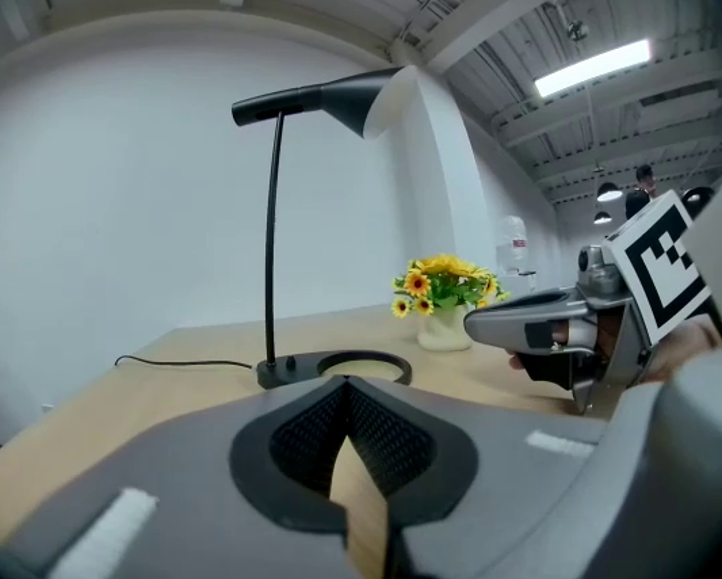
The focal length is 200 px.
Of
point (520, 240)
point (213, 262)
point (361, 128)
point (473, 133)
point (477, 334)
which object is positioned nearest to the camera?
point (477, 334)

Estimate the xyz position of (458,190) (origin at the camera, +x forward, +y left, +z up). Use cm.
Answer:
(121.1, -65.9, 64.7)

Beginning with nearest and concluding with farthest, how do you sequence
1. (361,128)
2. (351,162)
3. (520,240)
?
1. (361,128)
2. (351,162)
3. (520,240)

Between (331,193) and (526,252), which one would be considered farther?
(526,252)

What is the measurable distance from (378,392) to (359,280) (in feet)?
3.14

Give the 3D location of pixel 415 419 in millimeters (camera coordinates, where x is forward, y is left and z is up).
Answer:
(66, -20, -46)

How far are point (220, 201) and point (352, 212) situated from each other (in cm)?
64.3

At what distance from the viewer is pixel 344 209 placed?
3.297 ft

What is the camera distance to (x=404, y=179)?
4.224 feet

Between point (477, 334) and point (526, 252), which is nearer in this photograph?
point (477, 334)

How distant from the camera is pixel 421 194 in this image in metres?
1.27

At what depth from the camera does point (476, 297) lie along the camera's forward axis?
1.013 ft

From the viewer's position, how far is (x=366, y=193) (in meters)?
1.09

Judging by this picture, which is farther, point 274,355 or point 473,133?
point 473,133

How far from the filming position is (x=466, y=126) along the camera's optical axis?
2.18 m

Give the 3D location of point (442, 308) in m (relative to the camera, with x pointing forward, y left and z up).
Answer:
(0.331, -0.135, -0.032)

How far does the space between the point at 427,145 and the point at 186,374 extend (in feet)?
5.40

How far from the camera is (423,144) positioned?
1218 mm

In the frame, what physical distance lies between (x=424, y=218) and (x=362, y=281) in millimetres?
625

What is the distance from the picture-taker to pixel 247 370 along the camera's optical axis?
0.28 metres

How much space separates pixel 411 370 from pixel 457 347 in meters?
0.12

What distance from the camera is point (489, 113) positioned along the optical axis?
8.014 feet

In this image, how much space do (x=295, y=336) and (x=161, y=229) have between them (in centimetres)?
69.5
